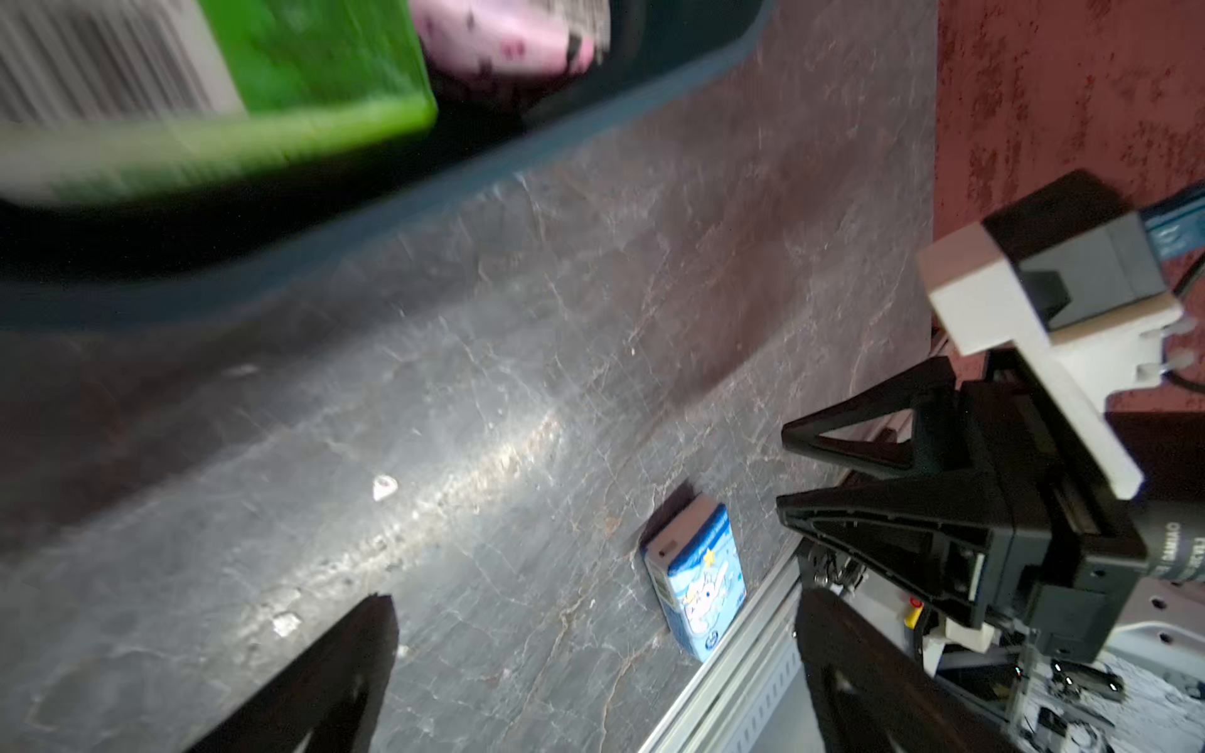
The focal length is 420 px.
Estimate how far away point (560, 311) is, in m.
0.189
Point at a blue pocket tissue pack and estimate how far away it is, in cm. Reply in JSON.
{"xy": [692, 560], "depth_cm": 22.8}
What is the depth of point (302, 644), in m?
0.143
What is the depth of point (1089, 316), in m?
0.120
